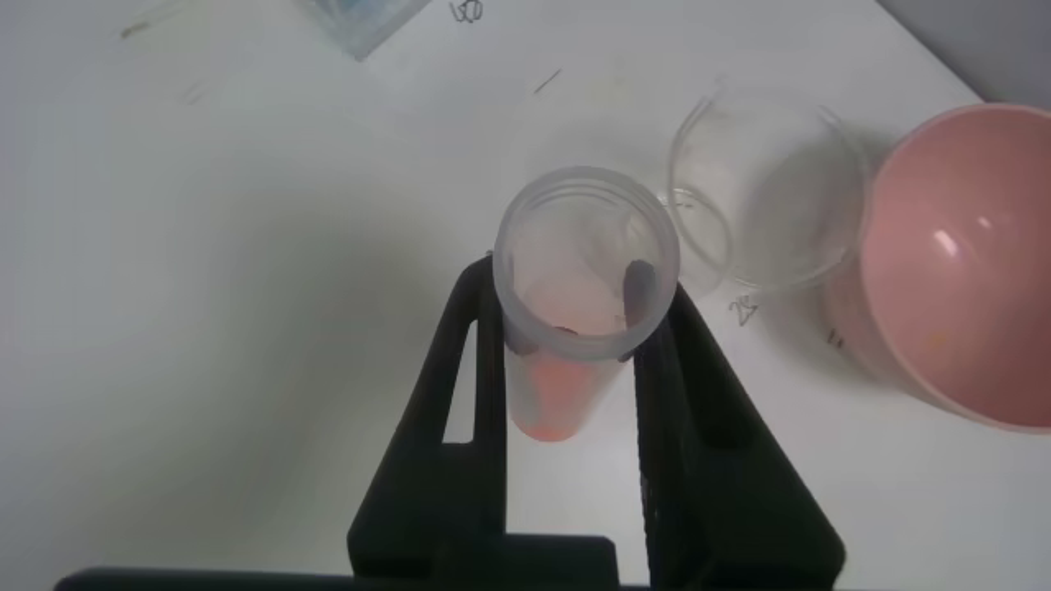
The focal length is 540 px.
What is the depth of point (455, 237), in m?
0.293
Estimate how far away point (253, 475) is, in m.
0.271
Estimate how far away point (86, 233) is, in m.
0.279
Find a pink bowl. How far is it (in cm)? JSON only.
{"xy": [940, 297], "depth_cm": 29.3}
